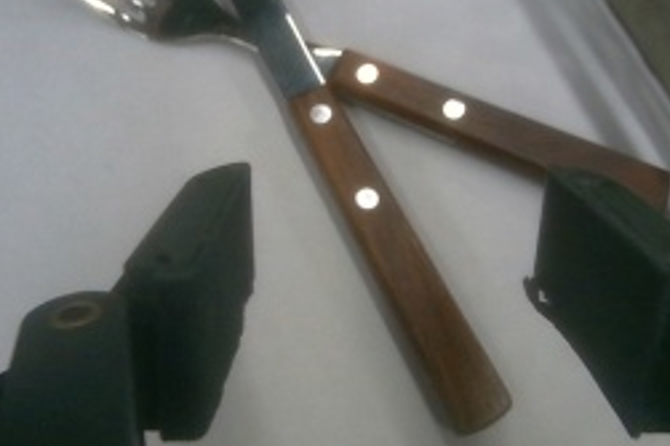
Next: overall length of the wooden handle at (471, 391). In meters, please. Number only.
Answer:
0.095
